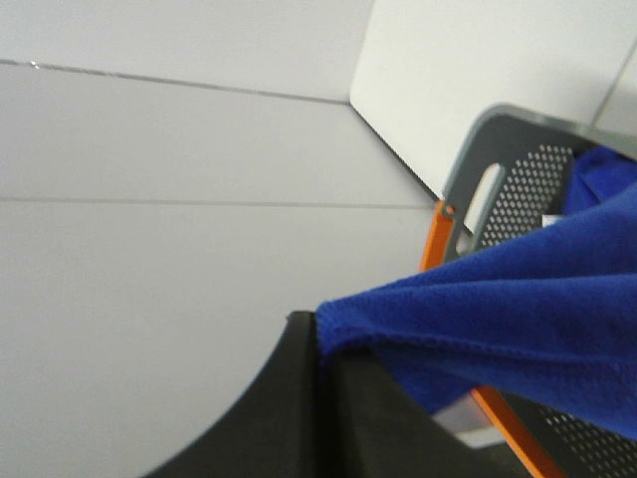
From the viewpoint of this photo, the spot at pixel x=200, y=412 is 45.3 centimetres away.
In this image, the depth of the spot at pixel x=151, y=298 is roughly 54.8 centimetres.
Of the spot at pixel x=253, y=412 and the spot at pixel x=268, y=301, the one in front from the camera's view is the spot at pixel x=253, y=412.
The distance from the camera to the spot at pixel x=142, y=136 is 83.0 centimetres.
